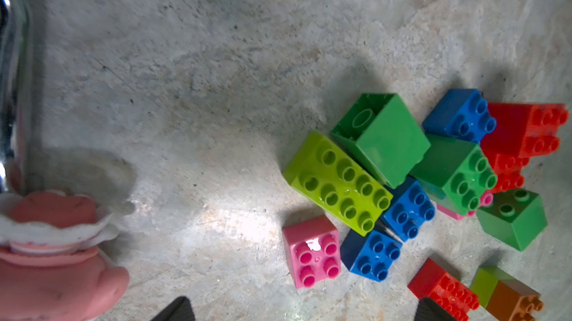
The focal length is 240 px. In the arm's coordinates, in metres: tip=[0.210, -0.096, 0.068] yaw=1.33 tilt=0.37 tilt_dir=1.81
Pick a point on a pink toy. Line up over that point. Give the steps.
Pink toy: at (311, 237)
Going straight down, the gripper lands at: (273, 227)
Error right in the picture ≈ 0.019 m
Error up in the picture ≈ 0.001 m
Picture right, in the arm's axes = (cos(yaw), sin(yaw)) = (cos(1.33), sin(1.33)) = (0.238, 0.971)
Picture up, in the arm's axes = (-sin(yaw), cos(yaw)) = (-0.971, 0.238)
Move = error right * picture right + error up * picture up = 0.019 * (0.238, 0.971) + 0.001 * (-0.971, 0.238) = (0.004, 0.019) m
Goal = tip + move = (0.210, -0.096) + (0.004, 0.019) = (0.214, -0.077) m
Length of the move = sqrt(0.004^2 + 0.019^2) = 0.019 m
Lined up already (within 0.02 m)? 0.019 < 0.02, so yes
